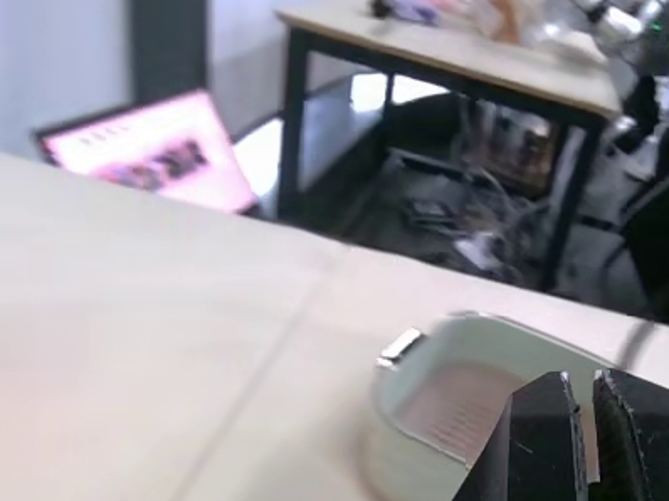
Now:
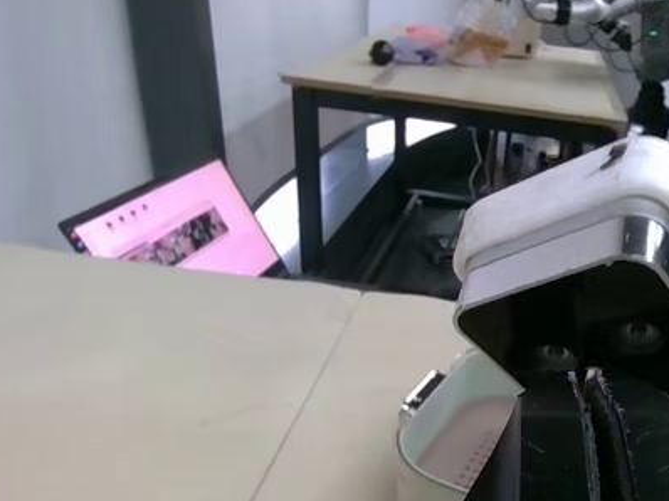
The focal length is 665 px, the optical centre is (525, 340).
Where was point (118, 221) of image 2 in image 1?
[95, 138]
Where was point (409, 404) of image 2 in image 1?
[390, 360]
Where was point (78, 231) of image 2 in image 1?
[53, 143]
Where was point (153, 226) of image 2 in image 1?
[131, 148]
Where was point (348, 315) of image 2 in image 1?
[329, 265]
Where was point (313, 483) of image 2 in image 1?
[283, 426]
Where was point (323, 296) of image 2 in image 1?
[305, 244]
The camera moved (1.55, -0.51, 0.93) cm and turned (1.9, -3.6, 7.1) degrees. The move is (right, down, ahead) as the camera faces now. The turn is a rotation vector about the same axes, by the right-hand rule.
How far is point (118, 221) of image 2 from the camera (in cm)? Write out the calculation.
Match in image 1: (95, 138)
Lens distortion: too large to triangulate
Depth ≈ 83.8 cm
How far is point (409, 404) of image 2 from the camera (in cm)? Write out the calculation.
Match in image 1: (390, 360)
Lens distortion: small
Corrected for the turn = (390, 360) rotated by (-1.9, 3.6, -7.1) degrees = (438, 396)
Shift in x = 438 - 409 = 29 px
Pixels from centre = 438 - 525 = -87 px
Depth = (focal length * move right - pixels from centre * move ahead) / shift = (665 * 1.55 - (-87) * 0.93) / 29 = (1030.75 - (-80.91)) / 29 = 1111.66 / 29 = 38.3 cm
